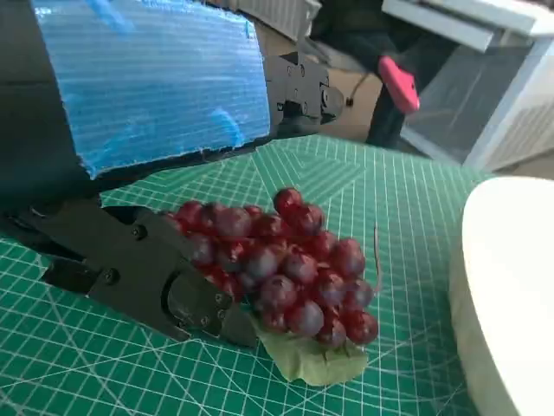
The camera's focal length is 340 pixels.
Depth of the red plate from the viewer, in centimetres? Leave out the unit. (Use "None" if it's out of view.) None
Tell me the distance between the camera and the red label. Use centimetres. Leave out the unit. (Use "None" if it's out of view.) None
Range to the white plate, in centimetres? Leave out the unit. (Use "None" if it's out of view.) 23.6
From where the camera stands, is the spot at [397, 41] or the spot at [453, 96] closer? spot at [397, 41]
